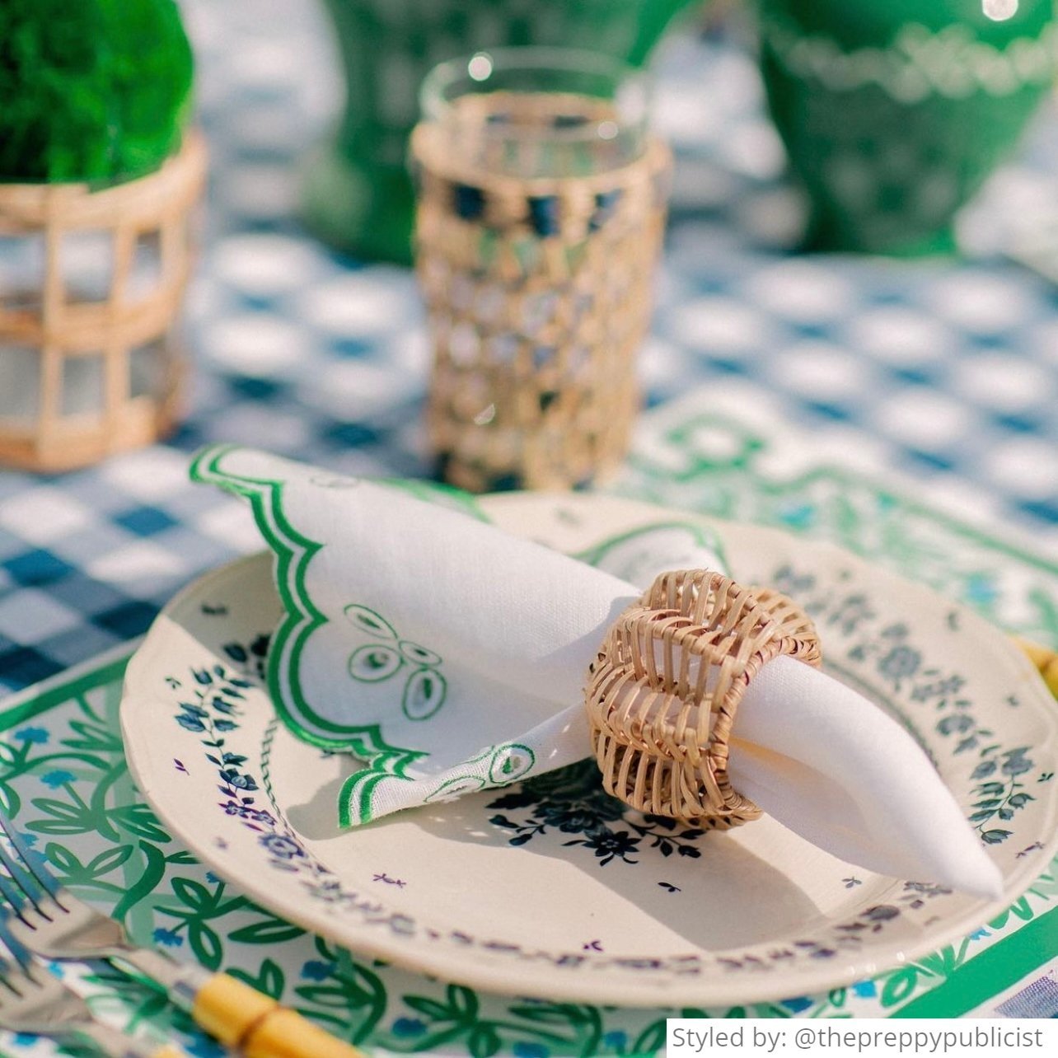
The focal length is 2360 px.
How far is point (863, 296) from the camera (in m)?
1.033
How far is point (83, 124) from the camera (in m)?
0.757
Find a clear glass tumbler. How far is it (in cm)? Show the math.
Position in the image: (536, 260)
Edges: (529, 485), (539, 48)
Size in the image = √((539 − 529)² + (485 − 48)²) = 437 px
Physical size ≈ 15.6 cm
Distance from the camera = focal length × physical size ÷ size in the image = 2360 × 15.6 ÷ 437 = 84.2 cm
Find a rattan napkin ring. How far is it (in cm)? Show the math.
Position in the image: (686, 692)
Edges: (640, 811), (729, 578)
Size in the image = √((729 − 640)² + (811 − 578)²) = 249 px
Physical size ≈ 6.4 cm
Distance from the camera = focal length × physical size ÷ size in the image = 2360 × 6.4 ÷ 249 = 60.7 cm
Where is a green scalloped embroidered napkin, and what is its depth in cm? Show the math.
Position in the image: (521, 651)
Edges: (198, 479), (998, 873)
Size in the image = √((998 − 198)² + (873 − 479)²) = 892 px
Physical size ≈ 24.7 cm
Distance from the camera = focal length × physical size ÷ size in the image = 2360 × 24.7 ÷ 892 = 65.3 cm
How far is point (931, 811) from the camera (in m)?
0.577
